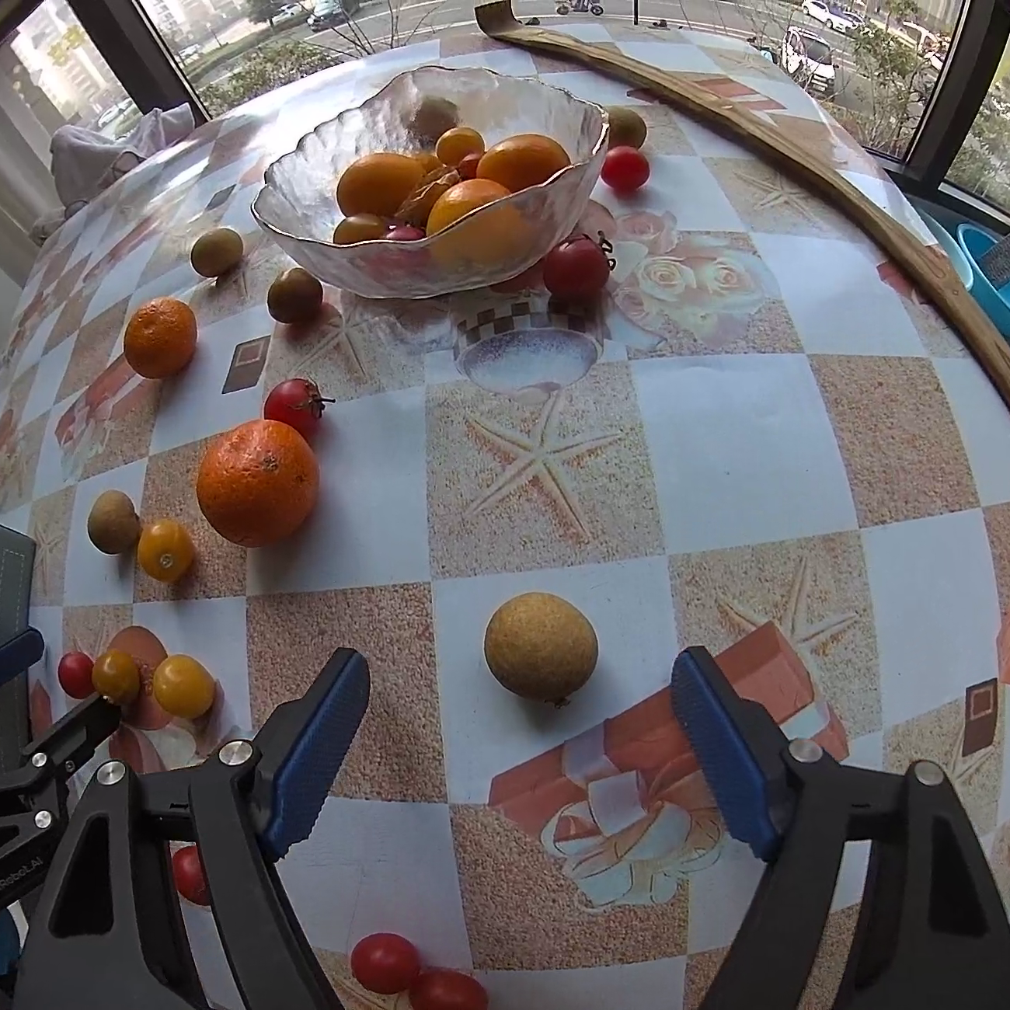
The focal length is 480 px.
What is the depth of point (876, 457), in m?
0.125
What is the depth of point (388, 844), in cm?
11.5
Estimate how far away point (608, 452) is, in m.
0.136
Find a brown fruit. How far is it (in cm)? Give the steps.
Pixel: (541, 650)
Opposite edges: (489, 621), (591, 672)
Apparent size = sqrt((591 - 489)**2 + (672 - 621)**2) = 114 px
Real size ~ 2.7 cm
Depth = focal length * real size / apparent size = 480 * 2.7 / 114 = 11.4 cm
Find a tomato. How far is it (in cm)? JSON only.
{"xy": [628, 169], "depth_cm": 15.0}
